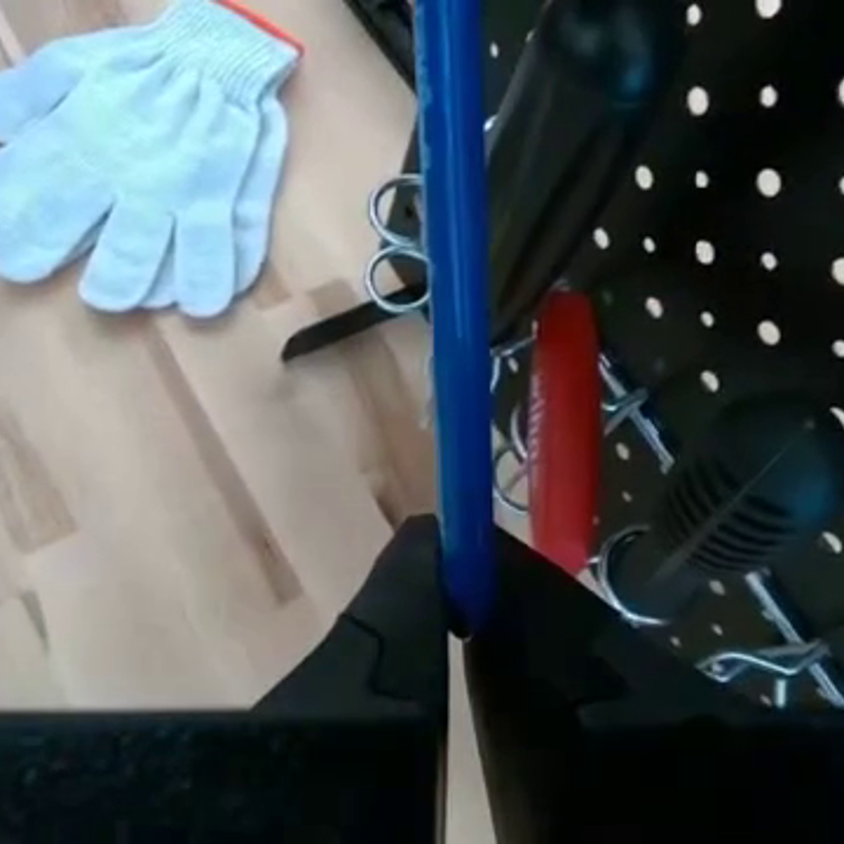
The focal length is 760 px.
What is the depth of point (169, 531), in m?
0.300
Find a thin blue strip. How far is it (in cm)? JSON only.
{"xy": [453, 305], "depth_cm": 7.4}
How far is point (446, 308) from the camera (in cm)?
7.4
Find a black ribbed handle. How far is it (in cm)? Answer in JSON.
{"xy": [732, 498], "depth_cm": 13.0}
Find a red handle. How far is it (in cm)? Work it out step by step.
Location: (566, 423)
Opposite edges: (531, 432), (601, 432)
Apparent span = 601 − 531 = 70 px
Actual span ≈ 1.7 cm
Depth = focal length × actual span / apparent span = 760 × 1.7 / 70 = 18.5 cm
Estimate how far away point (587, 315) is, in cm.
19.8
